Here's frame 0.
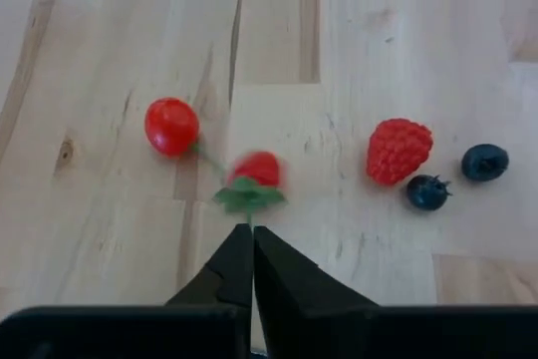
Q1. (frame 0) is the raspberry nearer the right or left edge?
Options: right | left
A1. right

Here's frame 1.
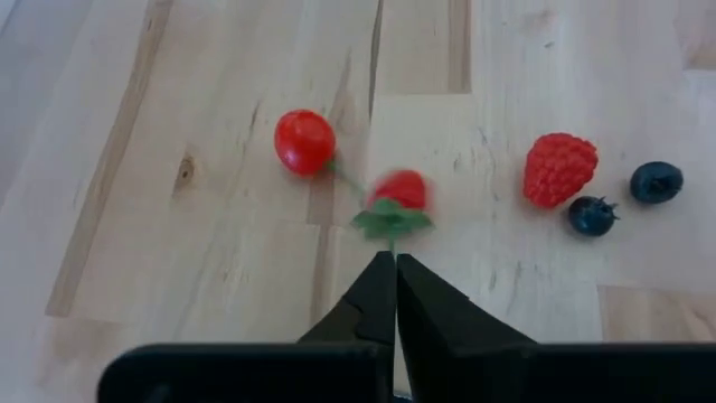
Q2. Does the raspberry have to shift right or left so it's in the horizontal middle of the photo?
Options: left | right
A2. left

